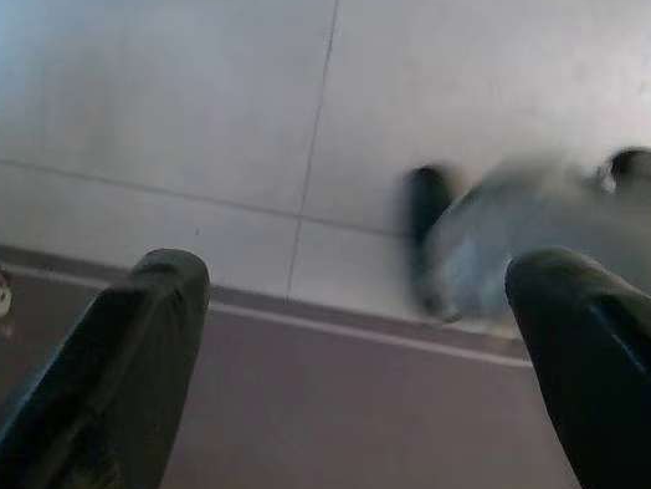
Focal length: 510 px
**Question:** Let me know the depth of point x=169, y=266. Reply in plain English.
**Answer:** 8.7cm, roughly.

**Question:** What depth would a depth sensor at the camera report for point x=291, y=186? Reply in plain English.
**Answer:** The depth is 61.3cm.

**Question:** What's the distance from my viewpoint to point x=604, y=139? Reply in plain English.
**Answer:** 57.8cm, roughly.

